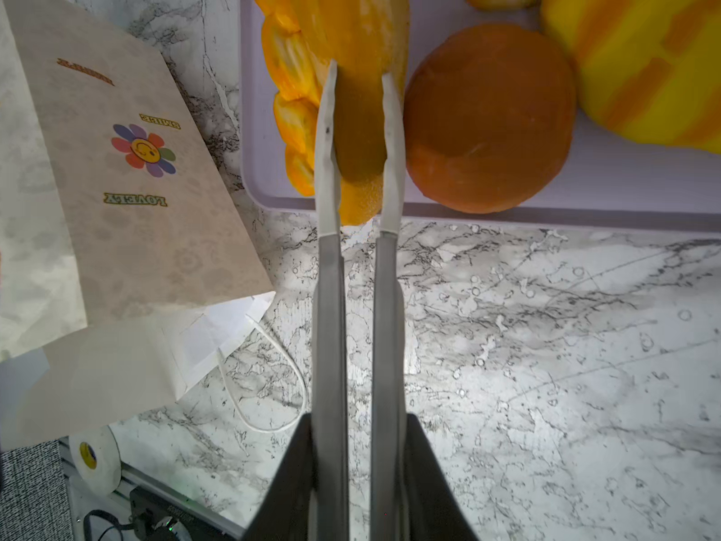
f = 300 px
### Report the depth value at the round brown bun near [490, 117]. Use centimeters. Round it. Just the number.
15

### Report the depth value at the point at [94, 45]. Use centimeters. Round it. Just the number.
23

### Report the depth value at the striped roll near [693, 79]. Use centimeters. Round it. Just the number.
12

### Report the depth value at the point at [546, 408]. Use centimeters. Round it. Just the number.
20

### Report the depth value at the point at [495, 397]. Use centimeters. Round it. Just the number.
21

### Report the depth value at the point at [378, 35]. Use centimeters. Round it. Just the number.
12

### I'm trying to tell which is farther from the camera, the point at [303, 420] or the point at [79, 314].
point at [79, 314]

